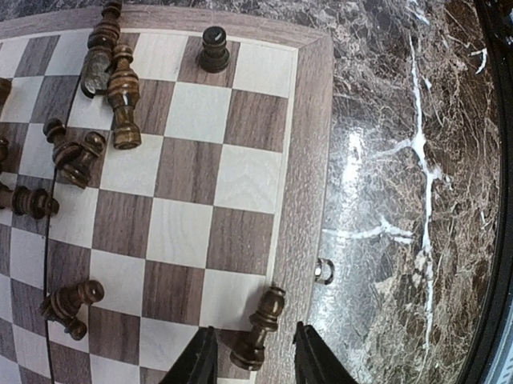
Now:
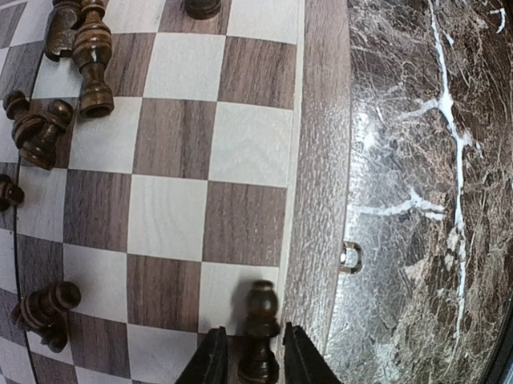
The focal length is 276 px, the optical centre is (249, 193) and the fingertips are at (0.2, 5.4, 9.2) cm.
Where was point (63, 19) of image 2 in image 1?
[98, 62]
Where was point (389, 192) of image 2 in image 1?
[361, 219]
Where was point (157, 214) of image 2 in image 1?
[172, 229]
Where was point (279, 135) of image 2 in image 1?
[270, 173]
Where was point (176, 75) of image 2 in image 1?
[191, 120]
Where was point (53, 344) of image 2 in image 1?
[75, 332]
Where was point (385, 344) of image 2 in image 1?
[357, 349]
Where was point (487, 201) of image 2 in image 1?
[455, 227]
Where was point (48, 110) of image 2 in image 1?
[85, 140]
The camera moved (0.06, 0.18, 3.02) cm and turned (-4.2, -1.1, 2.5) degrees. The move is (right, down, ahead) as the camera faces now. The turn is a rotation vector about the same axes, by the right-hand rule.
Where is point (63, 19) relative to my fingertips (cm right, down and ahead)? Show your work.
In image 1: (98, 62)
Lens distortion: too large to triangulate
Depth by eye ≈ 8.1 cm
Right of the camera ≈ -7.8 cm
Down from the camera ≈ -7.3 cm
From the fingertips = (right, down, depth) − fingertips = (-7.8, -7.3, 8.1) − (0.2, 5.4, 9.2) = (-8.0, -12.7, -1.1) cm
Would closing now pinch that exact spot? no
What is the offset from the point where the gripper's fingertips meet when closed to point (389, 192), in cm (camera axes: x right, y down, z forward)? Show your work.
In image 1: (361, 219)
Lens distortion: too large to triangulate
Depth by eye ≈ 13.3 cm
Right of the camera ≈ 7.4 cm
Down from the camera ≈ 0.0 cm
From the fingertips = (right, down, depth) − fingertips = (7.4, 0.0, 13.3) − (0.2, 5.4, 9.2) = (7.2, -5.4, 4.1) cm
Would closing now pinch that exact spot? no
